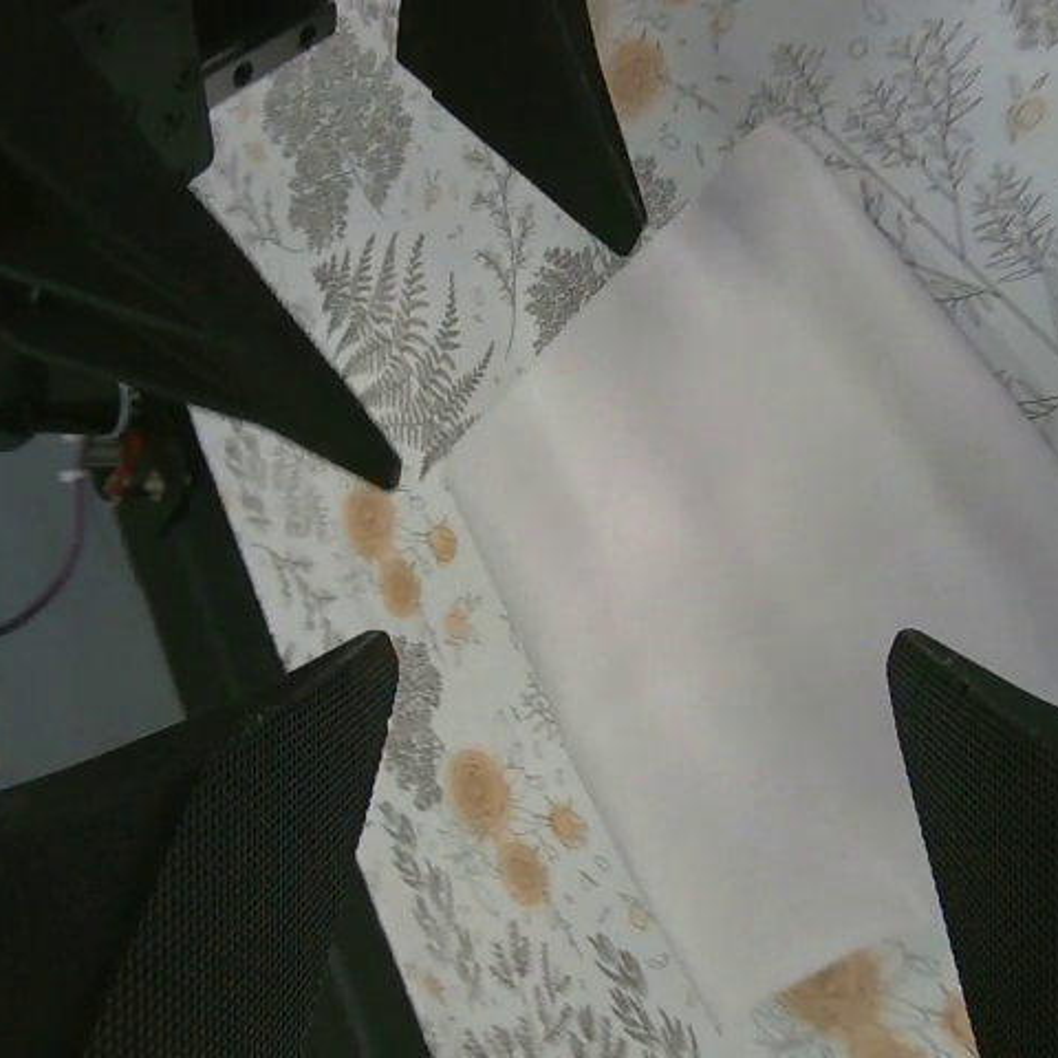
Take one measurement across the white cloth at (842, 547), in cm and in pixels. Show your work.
True span ≈ 18.8 cm
Endpoints: (554, 706), (1041, 439)
Span in the image = sqrt((1041 - 554)^2 + (706 - 439)^2) = 555 px
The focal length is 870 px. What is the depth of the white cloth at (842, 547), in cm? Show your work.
Distance = focal length * true span / span in the image = 870 * 18.8 / 555 = 29.5 cm
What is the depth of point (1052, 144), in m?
0.245
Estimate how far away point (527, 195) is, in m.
0.363
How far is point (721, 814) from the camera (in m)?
0.294
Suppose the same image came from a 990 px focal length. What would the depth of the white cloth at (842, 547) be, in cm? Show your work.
Distance = focal length * true span / span in the image = 990 * 18.8 / 555 = 33.5 cm
